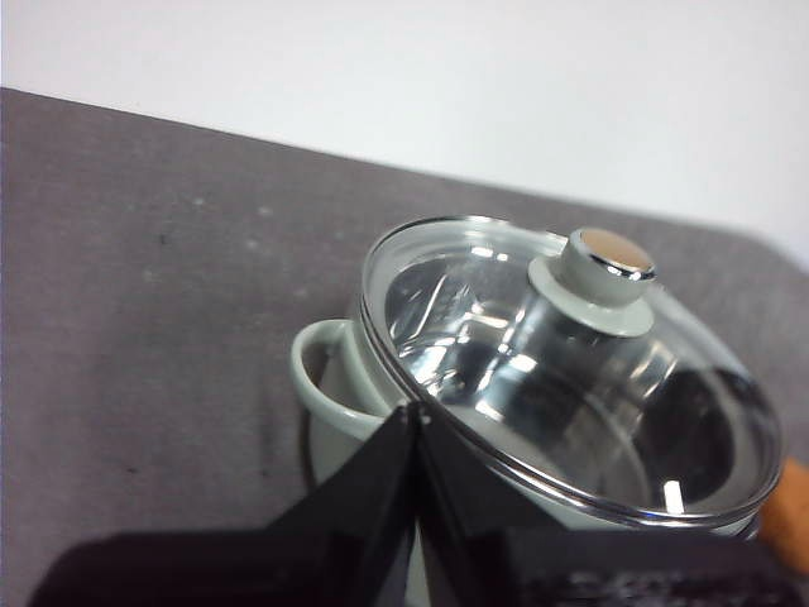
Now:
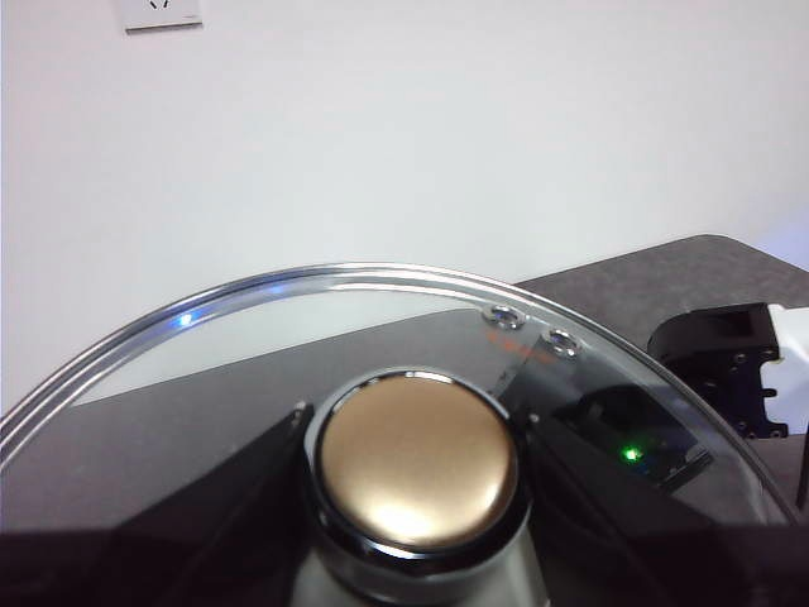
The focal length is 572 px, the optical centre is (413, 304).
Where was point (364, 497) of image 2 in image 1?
moved
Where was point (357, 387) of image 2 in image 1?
moved
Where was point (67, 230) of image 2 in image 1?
out of view
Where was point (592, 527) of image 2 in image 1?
on the gripper
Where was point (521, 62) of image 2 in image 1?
out of view
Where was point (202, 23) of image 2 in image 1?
out of view
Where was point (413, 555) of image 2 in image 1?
moved
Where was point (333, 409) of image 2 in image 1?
moved
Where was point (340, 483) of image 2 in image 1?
moved
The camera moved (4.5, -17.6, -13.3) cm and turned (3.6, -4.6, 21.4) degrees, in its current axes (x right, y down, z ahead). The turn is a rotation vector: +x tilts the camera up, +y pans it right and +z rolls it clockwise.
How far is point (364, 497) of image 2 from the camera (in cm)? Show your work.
Same point in image 1: it moved, so can't triangulate
Estimated depth ≈ 9.6 cm
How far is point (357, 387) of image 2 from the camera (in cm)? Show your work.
Same point in image 1: it moved, so can't triangulate
Estimated depth ≈ 11.5 cm
